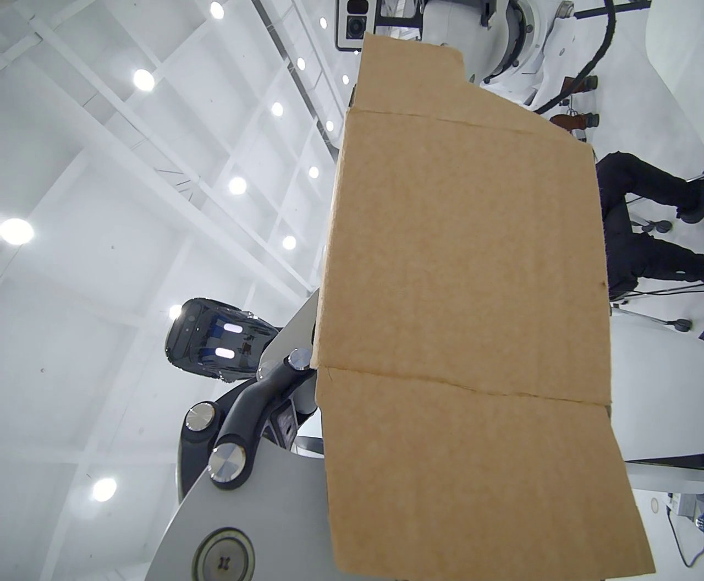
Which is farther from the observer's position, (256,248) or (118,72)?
(256,248)

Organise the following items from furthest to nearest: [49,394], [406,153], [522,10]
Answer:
[49,394] → [522,10] → [406,153]

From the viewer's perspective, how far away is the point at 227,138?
4.767m

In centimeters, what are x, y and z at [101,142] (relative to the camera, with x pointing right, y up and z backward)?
(-295.4, 175.3, -321.5)

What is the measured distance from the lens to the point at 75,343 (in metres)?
3.485

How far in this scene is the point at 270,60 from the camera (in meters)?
5.243

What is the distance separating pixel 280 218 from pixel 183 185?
2024 millimetres

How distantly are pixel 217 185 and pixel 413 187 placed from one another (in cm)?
533.8

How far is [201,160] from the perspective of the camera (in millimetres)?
4498

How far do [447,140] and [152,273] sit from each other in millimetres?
4978

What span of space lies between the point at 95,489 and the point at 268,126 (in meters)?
6.957

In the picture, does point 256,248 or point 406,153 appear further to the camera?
point 256,248

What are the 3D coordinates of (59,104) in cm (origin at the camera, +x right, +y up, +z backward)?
(-322.7, 208.4, -285.0)

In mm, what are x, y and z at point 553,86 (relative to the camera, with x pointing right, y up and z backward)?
(231, 203, -248)

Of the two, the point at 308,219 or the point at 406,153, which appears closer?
the point at 406,153

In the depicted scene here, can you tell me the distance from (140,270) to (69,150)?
5.869 feet

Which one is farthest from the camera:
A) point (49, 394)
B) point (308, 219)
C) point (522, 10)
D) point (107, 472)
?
point (308, 219)

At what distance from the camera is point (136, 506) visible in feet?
13.412

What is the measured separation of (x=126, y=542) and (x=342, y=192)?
6.815 metres

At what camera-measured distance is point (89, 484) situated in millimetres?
3616

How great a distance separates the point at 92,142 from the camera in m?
3.202

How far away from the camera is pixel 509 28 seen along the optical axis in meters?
0.174

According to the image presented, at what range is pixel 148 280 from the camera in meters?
4.084
